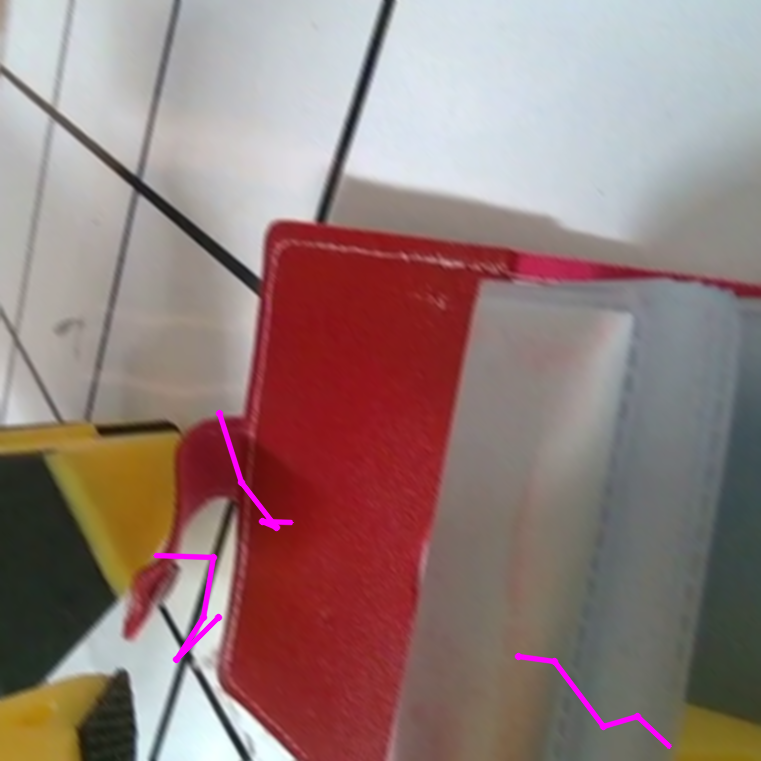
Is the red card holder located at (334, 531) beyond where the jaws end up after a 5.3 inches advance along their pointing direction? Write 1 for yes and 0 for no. 0
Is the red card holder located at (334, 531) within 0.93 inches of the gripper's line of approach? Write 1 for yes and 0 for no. 1
